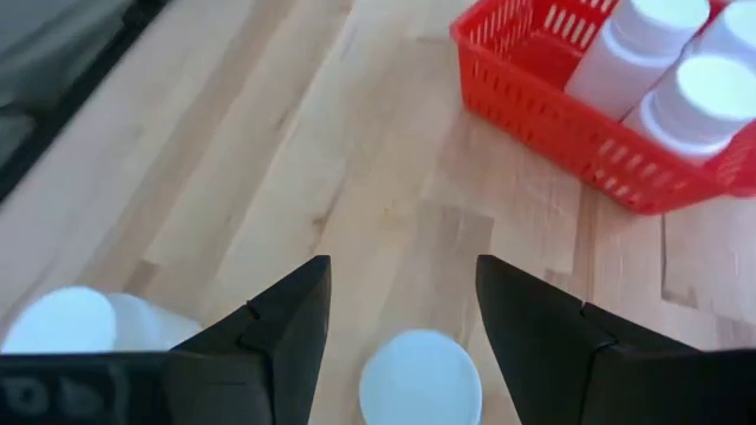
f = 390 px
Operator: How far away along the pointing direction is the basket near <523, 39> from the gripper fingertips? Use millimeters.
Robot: about 192 millimeters
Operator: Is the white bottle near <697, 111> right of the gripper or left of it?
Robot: right
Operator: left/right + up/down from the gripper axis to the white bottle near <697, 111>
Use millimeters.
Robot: right: 122 millimeters; up: 39 millimeters
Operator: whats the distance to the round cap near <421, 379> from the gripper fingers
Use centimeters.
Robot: about 4.7 centimeters
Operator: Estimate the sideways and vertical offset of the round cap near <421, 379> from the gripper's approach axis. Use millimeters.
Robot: right: 5 millimeters; down: 46 millimeters
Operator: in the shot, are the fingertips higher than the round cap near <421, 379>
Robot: yes
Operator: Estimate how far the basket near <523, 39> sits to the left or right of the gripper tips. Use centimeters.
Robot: right: 9.1 centimeters
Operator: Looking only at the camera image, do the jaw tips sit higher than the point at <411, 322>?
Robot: yes
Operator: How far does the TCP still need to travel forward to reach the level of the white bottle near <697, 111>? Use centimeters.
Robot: about 6.6 centimeters
